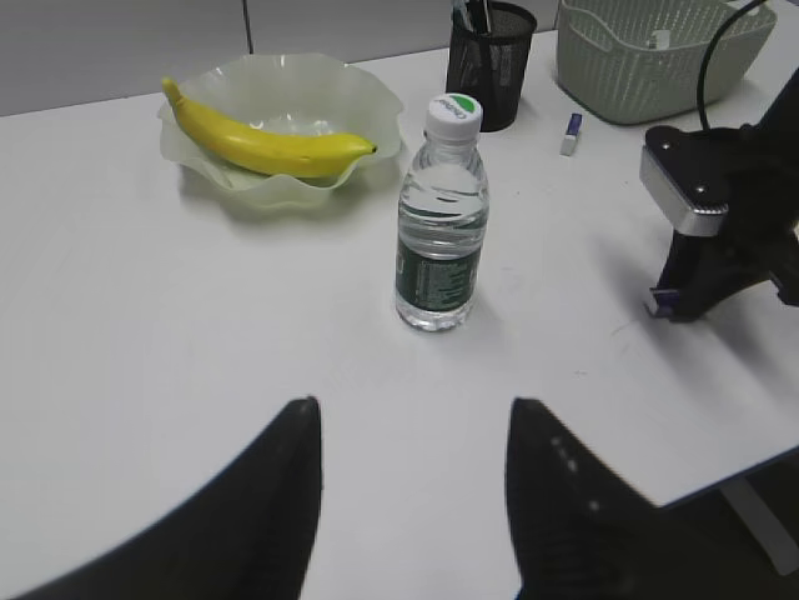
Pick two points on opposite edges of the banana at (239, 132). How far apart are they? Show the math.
True size ≈ 15.9 cm
Opposite edges: (174, 113), (347, 165)
Size in the image = √((347 - 174)² + (165 - 113)²) = 181 px
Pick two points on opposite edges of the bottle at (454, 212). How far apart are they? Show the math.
True size ≈ 5.6 cm
Opposite edges: (398, 210), (487, 214)
Size in the image = √((487 - 398)² + (214 - 210)²) = 89 px
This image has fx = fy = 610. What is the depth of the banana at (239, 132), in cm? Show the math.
Depth = focal length × true size / size in the image = 610 × 15.9 / 181 = 53.6 cm
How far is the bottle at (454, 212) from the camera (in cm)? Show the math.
Depth = focal length × true size / size in the image = 610 × 5.6 / 89 = 38.4 cm
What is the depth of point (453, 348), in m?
0.444
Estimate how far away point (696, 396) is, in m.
0.423
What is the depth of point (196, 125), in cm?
54.2
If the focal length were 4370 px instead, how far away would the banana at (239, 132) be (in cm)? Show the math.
Depth = focal length × true size / size in the image = 4370 × 15.9 / 181 = 383.9 cm
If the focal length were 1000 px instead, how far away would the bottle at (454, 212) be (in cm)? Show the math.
Depth = focal length × true size / size in the image = 1000 × 5.6 / 89 = 62.9 cm
